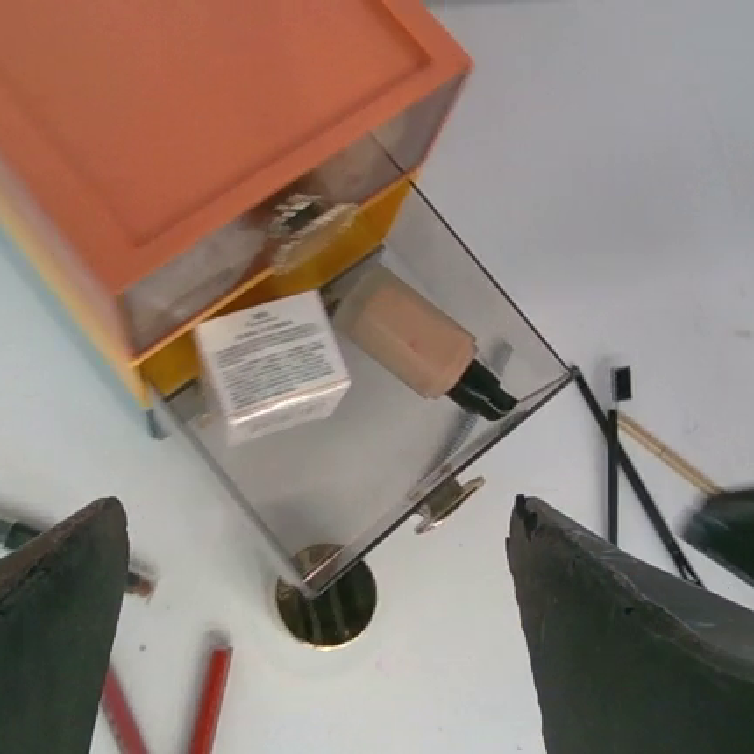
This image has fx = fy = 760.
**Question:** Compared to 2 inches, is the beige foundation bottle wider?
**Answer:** nope

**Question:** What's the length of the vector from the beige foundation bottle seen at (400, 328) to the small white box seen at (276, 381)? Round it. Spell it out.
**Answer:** three inches

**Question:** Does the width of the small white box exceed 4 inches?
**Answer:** nope

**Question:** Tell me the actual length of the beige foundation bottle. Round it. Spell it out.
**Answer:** four inches

